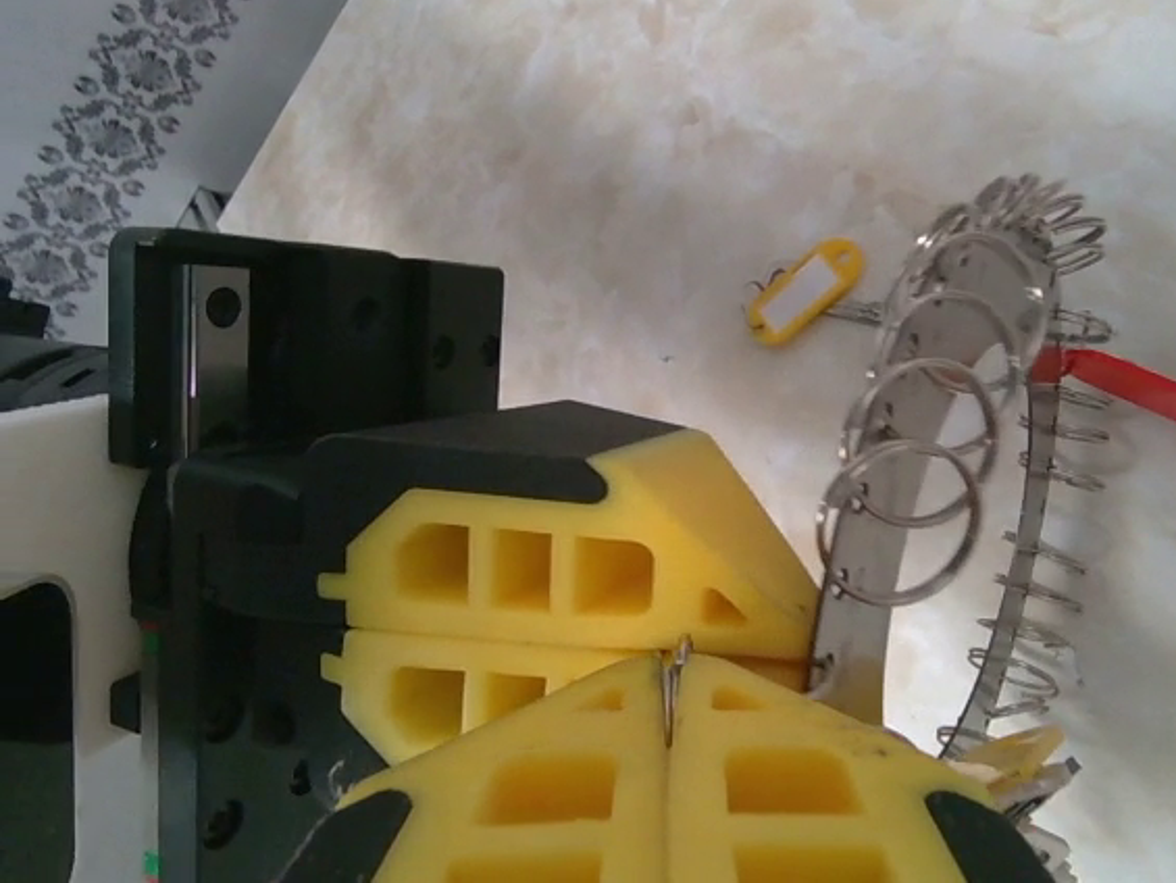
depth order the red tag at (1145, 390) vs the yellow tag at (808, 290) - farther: yellow tag
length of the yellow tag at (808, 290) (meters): 0.048
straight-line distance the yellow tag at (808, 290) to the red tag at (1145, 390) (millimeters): 114
